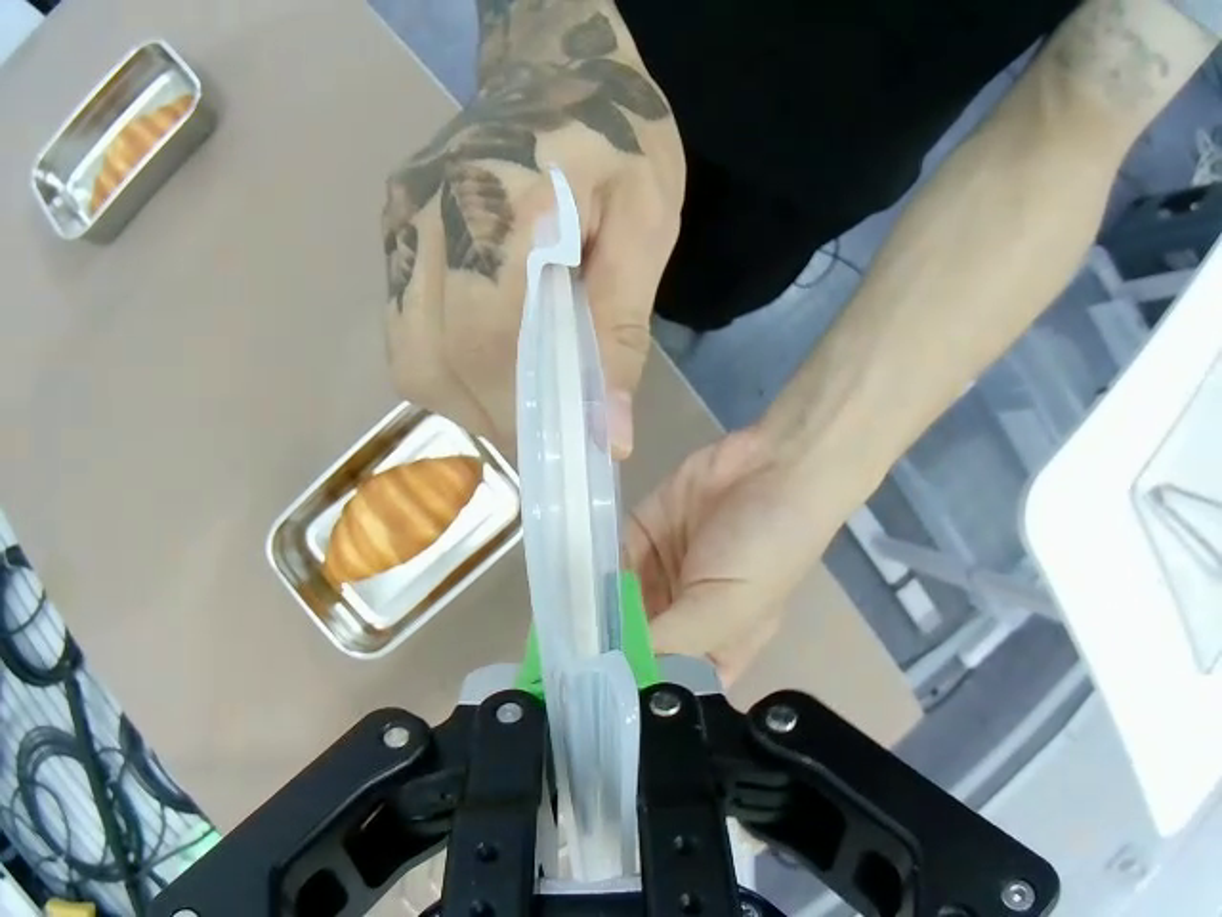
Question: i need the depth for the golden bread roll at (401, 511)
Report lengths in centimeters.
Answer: 48.9 centimeters

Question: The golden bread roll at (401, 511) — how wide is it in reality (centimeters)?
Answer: 6.5 centimeters

